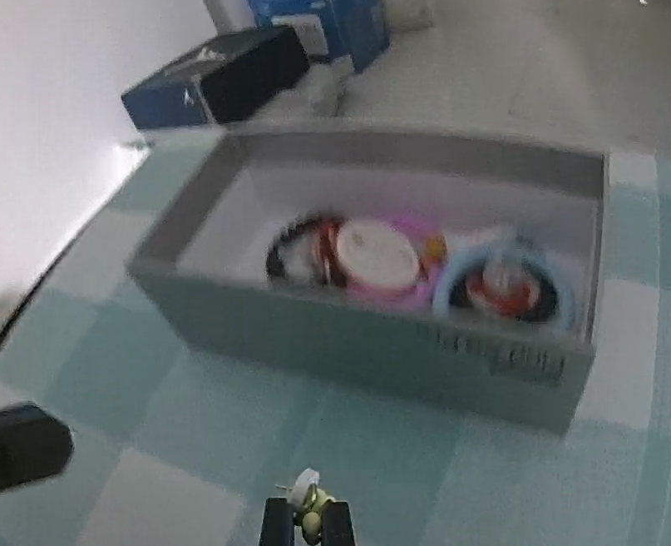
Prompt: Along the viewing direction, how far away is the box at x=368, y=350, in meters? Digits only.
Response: 0.181

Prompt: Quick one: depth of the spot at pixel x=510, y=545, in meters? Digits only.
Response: 0.152

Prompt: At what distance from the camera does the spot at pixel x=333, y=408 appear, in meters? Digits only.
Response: 0.207

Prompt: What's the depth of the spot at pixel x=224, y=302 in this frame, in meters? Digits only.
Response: 0.194

